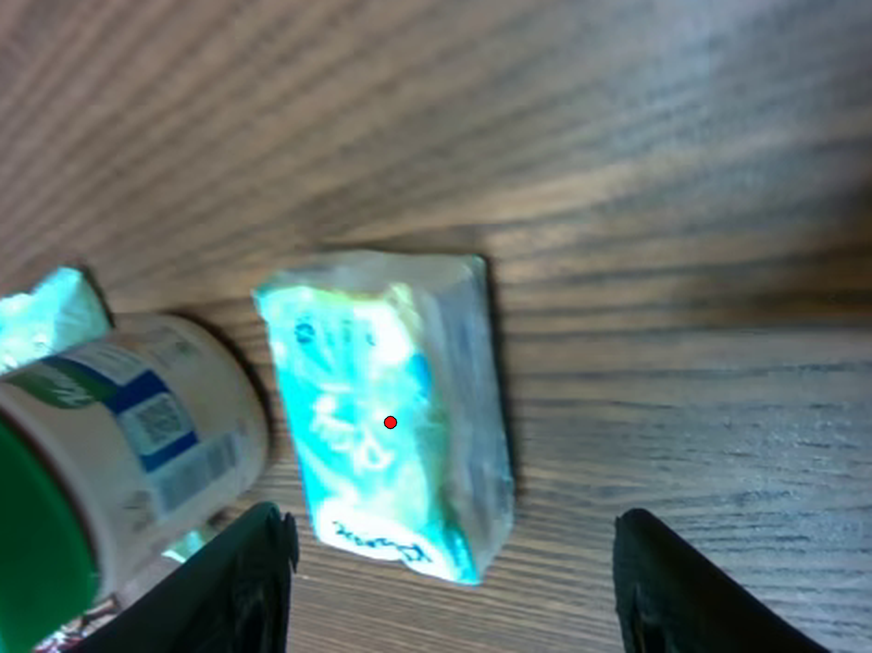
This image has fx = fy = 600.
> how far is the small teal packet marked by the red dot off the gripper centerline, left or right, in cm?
1.6 centimetres to the left, more or less.
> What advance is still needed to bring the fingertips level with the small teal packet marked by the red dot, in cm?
Looks like 3.2 centimetres.
